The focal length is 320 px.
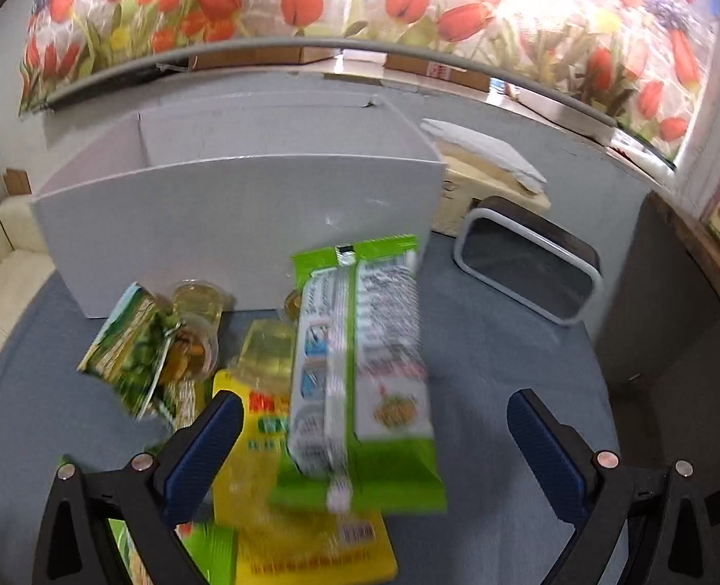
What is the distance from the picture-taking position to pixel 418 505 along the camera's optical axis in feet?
0.341

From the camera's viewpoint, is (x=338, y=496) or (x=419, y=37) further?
(x=419, y=37)

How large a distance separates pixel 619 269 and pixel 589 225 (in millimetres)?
159

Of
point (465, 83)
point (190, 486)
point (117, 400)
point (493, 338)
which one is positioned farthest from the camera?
point (465, 83)

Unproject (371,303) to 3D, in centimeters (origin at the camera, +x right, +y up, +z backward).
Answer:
(0.6, -0.6, -16.4)

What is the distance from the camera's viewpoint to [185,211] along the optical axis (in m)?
0.160

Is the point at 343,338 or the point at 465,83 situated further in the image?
the point at 465,83

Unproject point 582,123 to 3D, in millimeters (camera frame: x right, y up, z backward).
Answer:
(391, 308, -404)

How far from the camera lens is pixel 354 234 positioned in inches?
7.73

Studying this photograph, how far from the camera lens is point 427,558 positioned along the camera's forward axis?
123mm

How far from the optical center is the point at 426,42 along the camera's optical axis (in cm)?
33.5

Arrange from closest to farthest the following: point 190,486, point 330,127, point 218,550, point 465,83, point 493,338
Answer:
point 190,486, point 218,550, point 493,338, point 330,127, point 465,83

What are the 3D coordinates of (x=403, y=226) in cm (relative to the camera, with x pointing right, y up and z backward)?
(2.8, 4.2, -19.8)

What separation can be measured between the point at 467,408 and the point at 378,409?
0.093 metres

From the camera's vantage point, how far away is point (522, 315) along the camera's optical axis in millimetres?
259

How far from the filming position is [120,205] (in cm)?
14.4

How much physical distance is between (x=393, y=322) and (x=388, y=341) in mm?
11

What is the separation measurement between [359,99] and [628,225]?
0.550 metres

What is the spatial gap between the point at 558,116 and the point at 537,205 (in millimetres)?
311

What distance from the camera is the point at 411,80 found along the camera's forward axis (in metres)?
0.409

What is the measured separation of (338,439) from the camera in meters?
0.125

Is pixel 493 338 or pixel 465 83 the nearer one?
pixel 493 338

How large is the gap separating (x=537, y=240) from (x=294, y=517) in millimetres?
256
